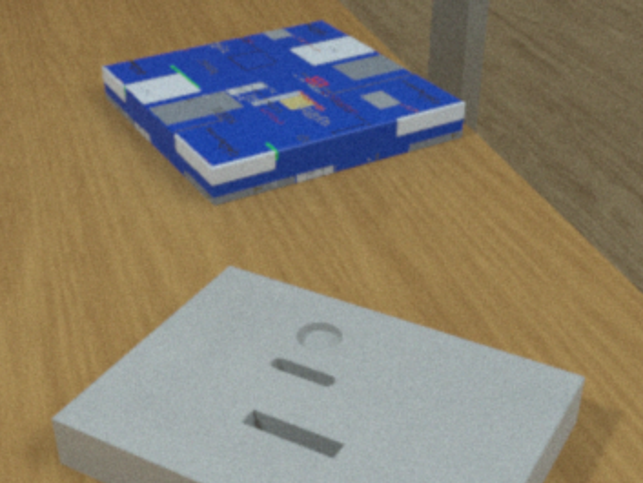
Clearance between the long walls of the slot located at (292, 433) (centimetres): 0.8
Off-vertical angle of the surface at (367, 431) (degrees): 90
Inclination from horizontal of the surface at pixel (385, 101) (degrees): 0
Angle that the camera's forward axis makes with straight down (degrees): 59
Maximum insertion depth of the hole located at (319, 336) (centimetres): 0.4
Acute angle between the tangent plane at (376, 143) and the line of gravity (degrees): 0
